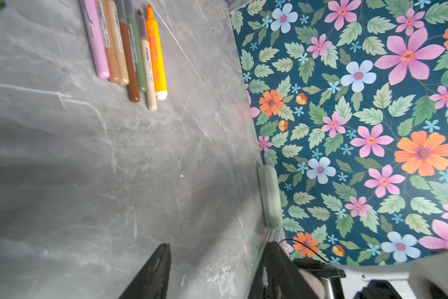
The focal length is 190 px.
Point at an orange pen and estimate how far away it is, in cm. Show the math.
Position in the image: (153, 35)
Opposite edges: (149, 5), (162, 99)
Span in the image = sqrt((162 - 149)**2 + (99 - 5)**2) = 95 px
Physical span ~ 12.2 cm
Distance from the camera = focal length * physical span / span in the image = 190 * 12.2 / 95 = 24.4 cm
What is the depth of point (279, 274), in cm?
8.0
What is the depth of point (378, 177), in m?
0.581
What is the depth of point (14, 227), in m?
0.110
